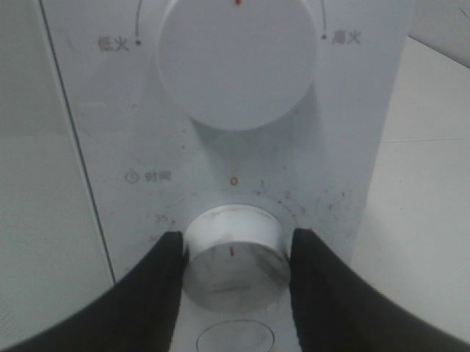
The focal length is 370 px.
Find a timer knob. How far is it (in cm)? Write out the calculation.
Position in the image: (236, 275)
Edges: (236, 204), (236, 312)
Size in pixels = 312 − 204 = 108 px
Actual size ≈ 3.7 cm
Distance from the camera = focal length × actual size ÷ size in pixels = 370 × 3.7 ÷ 108 = 12.7 cm
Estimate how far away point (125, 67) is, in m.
0.099
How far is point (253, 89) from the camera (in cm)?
8.7
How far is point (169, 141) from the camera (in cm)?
11.2
